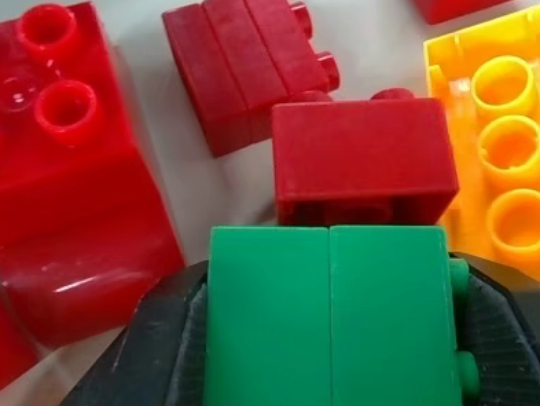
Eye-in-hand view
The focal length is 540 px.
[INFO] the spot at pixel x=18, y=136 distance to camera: 92 millimetres.
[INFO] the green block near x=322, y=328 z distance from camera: 80 millimetres.
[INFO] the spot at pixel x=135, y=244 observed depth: 102 millimetres.
